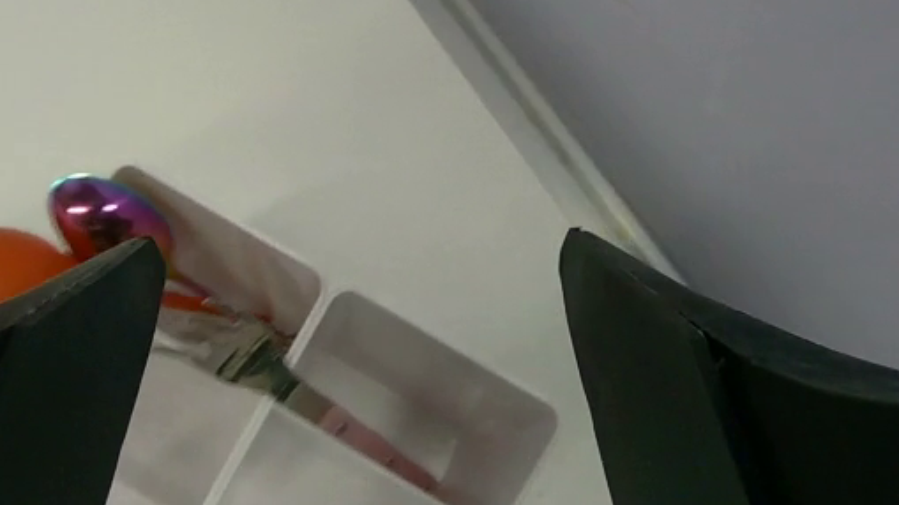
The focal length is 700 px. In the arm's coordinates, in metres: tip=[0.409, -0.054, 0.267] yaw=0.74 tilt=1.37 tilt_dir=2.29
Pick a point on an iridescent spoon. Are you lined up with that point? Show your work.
Iridescent spoon: at (101, 212)
Spot straight below the gripper: (326, 417)
Offset right in the picture ≈ -0.089 m
Offset up in the picture ≈ 0.052 m
Picture right, in the arm's axes = (cos(yaw), sin(yaw)) = (cos(0.74), sin(0.74)) = (0.738, 0.674)
Picture up, in the arm's axes = (-sin(yaw), cos(yaw)) = (-0.674, 0.738)
Move = offset right · picture right + offset up · picture up = -0.089 · (0.738, 0.674) + 0.052 · (-0.674, 0.738) = (-0.101, -0.022) m
New position = tip + move = (0.409, -0.054) + (-0.101, -0.022) = (0.308, -0.076) m
Length of the move = √((-0.101)² + (-0.022)²) = 0.103 m
Lined up (within 0.02 m)? 0.103 ≥ 0.02, so no
